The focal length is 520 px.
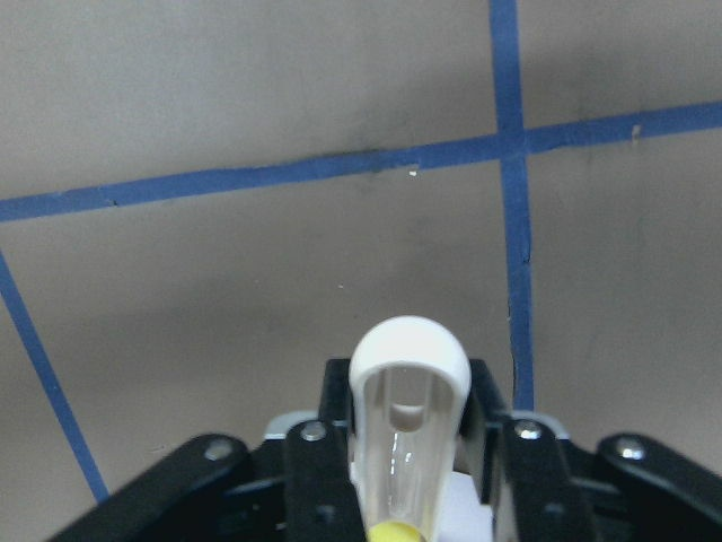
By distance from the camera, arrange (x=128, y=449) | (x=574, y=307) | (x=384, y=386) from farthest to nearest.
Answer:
(x=128, y=449) > (x=574, y=307) > (x=384, y=386)

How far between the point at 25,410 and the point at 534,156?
273mm

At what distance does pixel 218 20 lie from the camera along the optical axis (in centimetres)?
19.2

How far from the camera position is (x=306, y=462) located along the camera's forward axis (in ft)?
0.309

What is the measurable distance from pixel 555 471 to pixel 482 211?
13.5 centimetres

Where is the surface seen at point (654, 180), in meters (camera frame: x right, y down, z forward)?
(0.112, -0.035, 0.203)

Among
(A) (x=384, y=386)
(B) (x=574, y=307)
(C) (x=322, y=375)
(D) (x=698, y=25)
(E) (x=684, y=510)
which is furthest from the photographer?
(C) (x=322, y=375)

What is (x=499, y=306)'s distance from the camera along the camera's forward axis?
22.7 cm

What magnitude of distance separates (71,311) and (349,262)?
0.132 m

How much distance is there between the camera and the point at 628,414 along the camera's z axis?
0.244 metres

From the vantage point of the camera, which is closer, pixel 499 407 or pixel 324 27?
pixel 499 407

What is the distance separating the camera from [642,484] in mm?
95

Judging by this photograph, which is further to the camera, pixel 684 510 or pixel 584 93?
pixel 584 93

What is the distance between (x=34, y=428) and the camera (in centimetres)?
26.9

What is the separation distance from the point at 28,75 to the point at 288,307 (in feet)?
0.453

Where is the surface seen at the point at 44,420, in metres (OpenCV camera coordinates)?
(-0.165, 0.078, 0.267)

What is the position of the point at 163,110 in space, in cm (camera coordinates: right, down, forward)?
(-8.0, -6.2, 20.5)

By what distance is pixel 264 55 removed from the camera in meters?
0.195

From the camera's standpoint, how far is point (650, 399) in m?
0.240

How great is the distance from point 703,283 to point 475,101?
0.124 meters

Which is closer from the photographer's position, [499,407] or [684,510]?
[684,510]

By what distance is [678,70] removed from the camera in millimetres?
188

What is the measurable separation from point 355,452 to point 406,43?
14.1 centimetres
